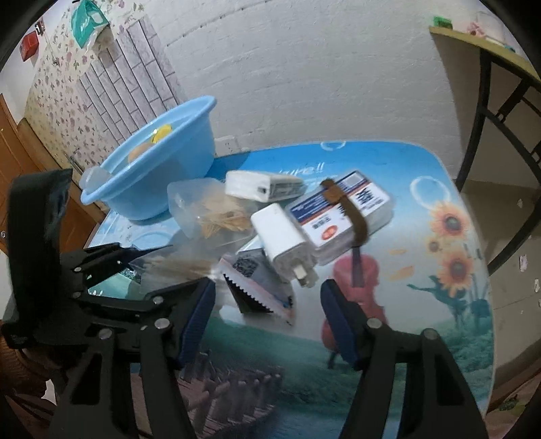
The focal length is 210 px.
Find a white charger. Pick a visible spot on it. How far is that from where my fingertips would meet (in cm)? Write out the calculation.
Where the fingertips would meet: at (269, 284), depth ≈ 12.9 cm
White charger: at (288, 250), depth ≈ 12.4 cm
Forward = object depth − fingertip depth = 12.4 − 12.9 = -0.5 cm
Right of the fingertips ≈ 1.1 cm
Down from the fingertips ≈ -2.2 cm
Straight-line distance = √(forward² + right² + down²) = √((-0.5)² + 1.1² + (-2.2)²) = 2.5 cm
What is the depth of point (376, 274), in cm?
13.2
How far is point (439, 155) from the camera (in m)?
0.58
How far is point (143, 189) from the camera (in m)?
0.20
